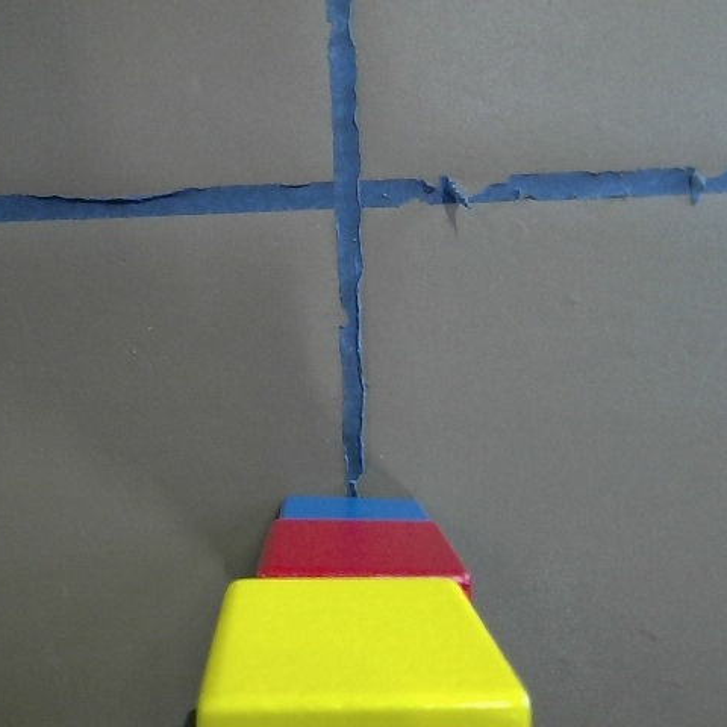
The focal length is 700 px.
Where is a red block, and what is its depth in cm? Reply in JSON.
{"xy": [303, 549], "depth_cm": 20.3}
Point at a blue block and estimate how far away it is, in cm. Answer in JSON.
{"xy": [297, 508], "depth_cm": 24.9}
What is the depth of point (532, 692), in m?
0.266
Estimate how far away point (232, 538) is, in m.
0.266
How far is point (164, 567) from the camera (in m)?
0.267
